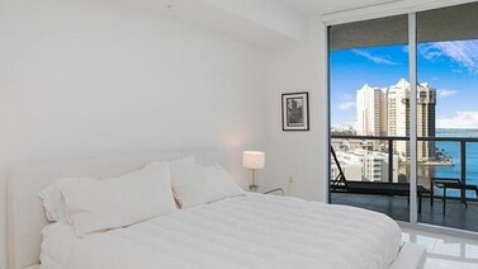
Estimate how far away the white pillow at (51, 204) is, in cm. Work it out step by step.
Edge pixels: (53, 182), (65, 222)
True size: about 29.8 cm
Size in pixels = sqrt((65 - 53)^2 + (222 - 182)^2) = 42 px
Focal length: about 350 px
Depth = focal length * true size / size in pixels = 350 * 29.8 / 42 = 248.3 cm
